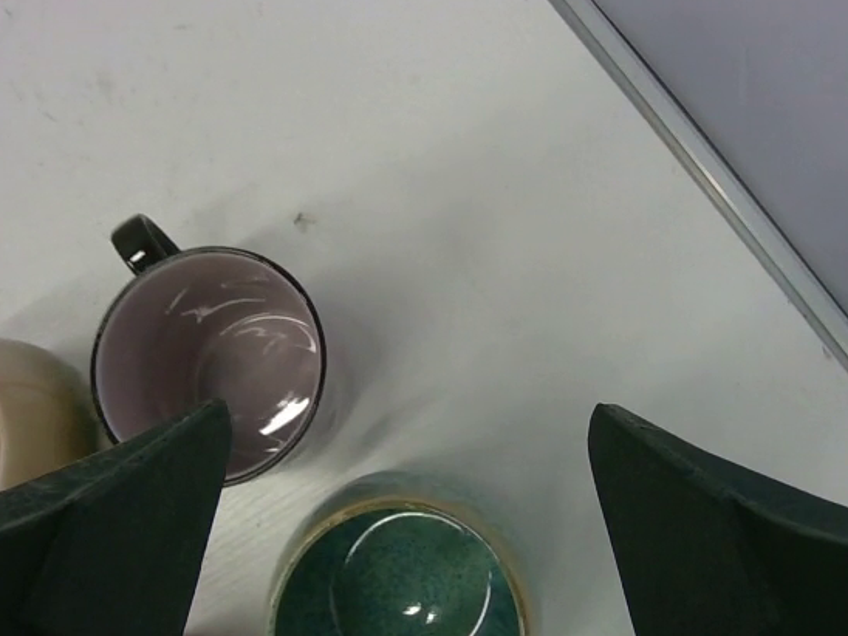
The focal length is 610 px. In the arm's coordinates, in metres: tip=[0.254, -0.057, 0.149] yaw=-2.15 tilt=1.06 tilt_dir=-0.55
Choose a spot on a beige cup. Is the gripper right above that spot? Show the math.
Beige cup: at (10, 412)
Where the gripper would land: (431, 437)
Gap right in the image ≈ -0.151 m
Gap up in the image ≈ 0.005 m
Image right, in the arm's axes = (cos(yaw), sin(yaw)) = (cos(-2.15), sin(-2.15)) = (-0.547, -0.837)
Image up, in the arm's axes = (-sin(yaw), cos(yaw)) = (0.837, -0.547)
Move = gap right · image right + gap up · image up = -0.151 · (-0.547, -0.837) + 0.005 · (0.837, -0.547) = (0.087, 0.124) m
Goal = tip + move = (0.254, -0.057) + (0.087, 0.124) = (0.341, 0.067) m
Length of the move = √(0.087² + 0.124²) = 0.151 m
Lined up (within 0.02 m)? 0.151 ≥ 0.02, so no
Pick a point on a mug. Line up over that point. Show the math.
Mug: at (401, 604)
Where the gripper would land: (431, 437)
Gap right in the image ≈ -0.014 m
Gap up in the image ≈ -0.076 m
Image right, in the arm's axes = (cos(yaw), sin(yaw)) = (cos(-2.15), sin(-2.15)) = (-0.547, -0.837)
Image up, in the arm's axes = (-sin(yaw), cos(yaw)) = (0.837, -0.547)
Move = gap right · image right + gap up · image up = -0.014 · (-0.547, -0.837) + (-0.076) · (0.837, -0.547) = (-0.056, 0.053) m
Goal = tip + move = (0.254, -0.057) + (-0.056, 0.053) = (0.198, -0.004) m
Length of the move = √((-0.056)² + 0.053²) = 0.077 m
Lined up already (within 0.02 m)? 0.077 ≥ 0.02, so no
